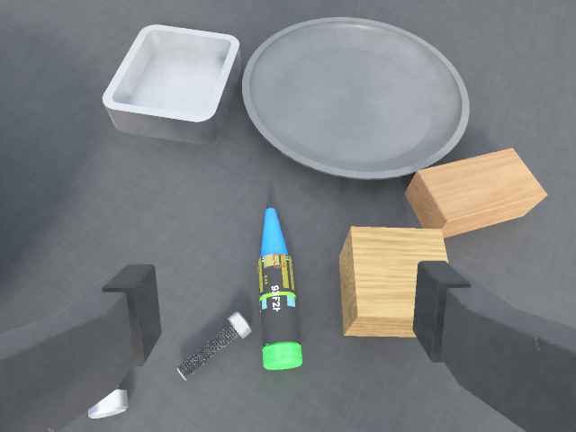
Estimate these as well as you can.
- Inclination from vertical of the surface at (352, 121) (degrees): 90 degrees
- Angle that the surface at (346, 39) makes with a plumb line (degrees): 62 degrees
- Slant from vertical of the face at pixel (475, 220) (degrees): 0 degrees
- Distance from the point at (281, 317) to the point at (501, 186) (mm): 141 mm
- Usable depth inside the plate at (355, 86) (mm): 12 mm
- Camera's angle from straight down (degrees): 30 degrees
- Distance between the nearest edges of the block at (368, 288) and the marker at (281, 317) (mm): 23 mm
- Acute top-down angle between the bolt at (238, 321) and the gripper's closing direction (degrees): 41 degrees
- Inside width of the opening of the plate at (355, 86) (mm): 144 mm
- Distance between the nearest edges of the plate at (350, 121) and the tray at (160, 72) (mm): 8 mm
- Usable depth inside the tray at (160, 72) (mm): 15 mm
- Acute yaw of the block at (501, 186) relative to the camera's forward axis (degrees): 69 degrees
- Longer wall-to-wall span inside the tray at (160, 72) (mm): 74 mm
